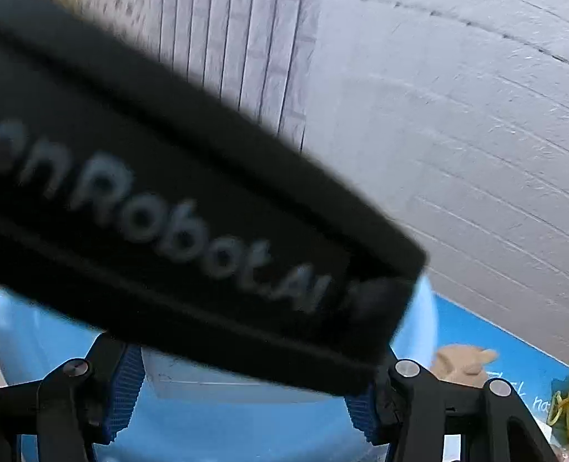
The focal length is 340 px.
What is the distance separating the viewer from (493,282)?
68.0 centimetres

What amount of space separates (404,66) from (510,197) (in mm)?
346

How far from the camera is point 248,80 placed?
0.87 meters

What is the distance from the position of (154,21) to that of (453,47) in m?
0.96

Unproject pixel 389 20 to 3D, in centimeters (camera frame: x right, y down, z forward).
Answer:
(23.2, -42.5, 58.8)

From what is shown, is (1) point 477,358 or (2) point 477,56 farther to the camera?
(2) point 477,56

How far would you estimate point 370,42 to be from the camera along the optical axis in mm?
638

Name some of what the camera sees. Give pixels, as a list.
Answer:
- black band (124, 184)
- blue printed table cover (513, 372)

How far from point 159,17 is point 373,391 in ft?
4.06

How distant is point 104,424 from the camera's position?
0.192 feet

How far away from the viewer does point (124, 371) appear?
76 millimetres

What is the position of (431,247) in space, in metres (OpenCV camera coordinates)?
(0.347, 0.041, 0.757)

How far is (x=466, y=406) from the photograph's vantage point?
69 millimetres

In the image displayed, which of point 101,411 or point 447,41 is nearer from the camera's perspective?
point 101,411

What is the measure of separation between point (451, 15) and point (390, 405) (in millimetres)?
698

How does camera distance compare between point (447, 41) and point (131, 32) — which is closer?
point (447, 41)

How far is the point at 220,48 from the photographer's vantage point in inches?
34.43

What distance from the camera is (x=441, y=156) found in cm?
65.9
